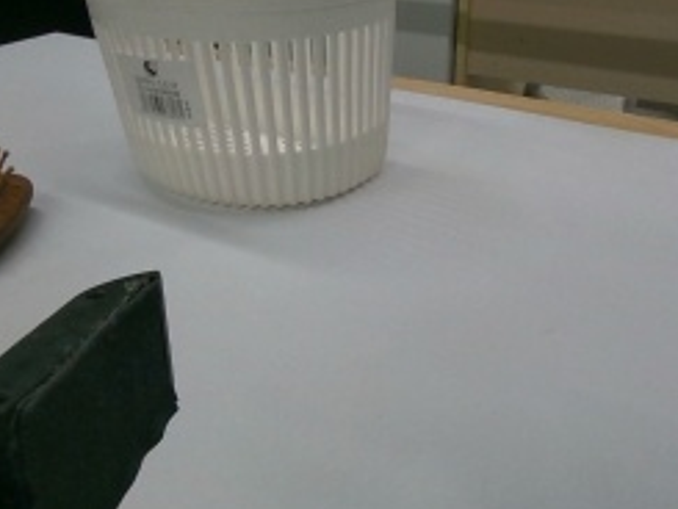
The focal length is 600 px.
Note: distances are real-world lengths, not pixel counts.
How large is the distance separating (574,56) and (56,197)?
131.6 cm

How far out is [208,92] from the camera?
266 mm

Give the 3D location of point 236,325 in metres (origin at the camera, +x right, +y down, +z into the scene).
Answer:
(-0.038, 0.026, 0.227)

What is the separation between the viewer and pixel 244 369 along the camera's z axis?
20.7 cm

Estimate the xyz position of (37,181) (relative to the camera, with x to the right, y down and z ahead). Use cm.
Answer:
(-16.6, -4.0, 34.3)

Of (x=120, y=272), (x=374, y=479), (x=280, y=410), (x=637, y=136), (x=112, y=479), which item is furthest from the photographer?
(x=637, y=136)

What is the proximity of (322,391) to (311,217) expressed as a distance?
119mm

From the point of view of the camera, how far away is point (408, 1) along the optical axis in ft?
4.828

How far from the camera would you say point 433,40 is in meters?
1.488

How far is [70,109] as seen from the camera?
1.460ft

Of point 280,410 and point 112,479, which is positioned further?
point 280,410

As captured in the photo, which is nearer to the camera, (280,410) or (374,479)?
(374,479)

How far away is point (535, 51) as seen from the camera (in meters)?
1.395

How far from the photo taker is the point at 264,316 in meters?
0.231

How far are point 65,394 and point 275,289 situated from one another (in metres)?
0.178

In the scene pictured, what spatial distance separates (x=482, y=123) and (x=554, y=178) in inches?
3.55

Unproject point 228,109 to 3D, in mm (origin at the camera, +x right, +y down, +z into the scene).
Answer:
(-48, -64, 269)

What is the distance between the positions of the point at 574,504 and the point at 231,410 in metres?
0.104

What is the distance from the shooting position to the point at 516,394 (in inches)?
7.46

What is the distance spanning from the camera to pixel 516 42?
1.410 m

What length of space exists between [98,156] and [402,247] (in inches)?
8.20

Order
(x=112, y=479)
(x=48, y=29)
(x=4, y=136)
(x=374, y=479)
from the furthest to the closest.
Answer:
(x=48, y=29)
(x=4, y=136)
(x=374, y=479)
(x=112, y=479)
